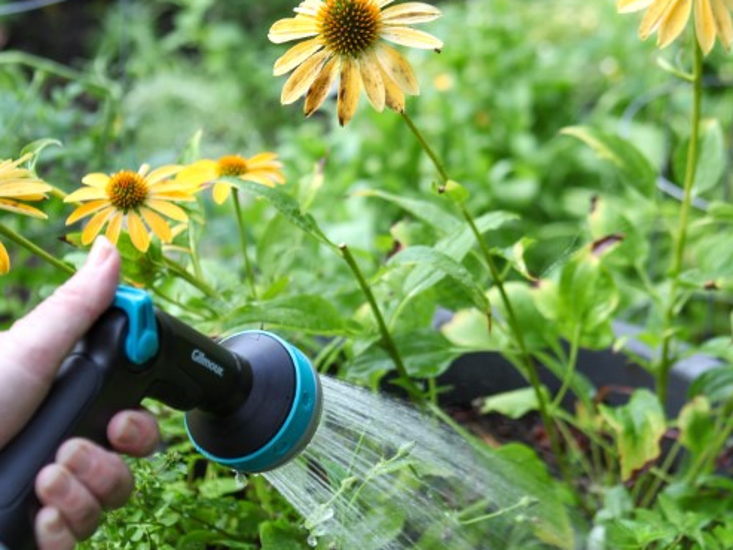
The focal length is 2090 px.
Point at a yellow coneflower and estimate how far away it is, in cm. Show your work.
Location: (353, 45)
Opposite edges: (275, 73), (437, 8)
Span in the image = sqrt((437 - 275)^2 + (73 - 8)^2) = 175 px
Actual span: about 8.8 cm
Depth = focal length * actual span / span in the image = 2090 * 8.8 / 175 = 105.1 cm
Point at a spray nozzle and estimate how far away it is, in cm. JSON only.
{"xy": [85, 396], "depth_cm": 95.9}
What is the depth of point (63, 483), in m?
0.936
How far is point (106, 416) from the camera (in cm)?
97.0
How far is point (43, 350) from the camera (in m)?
0.964
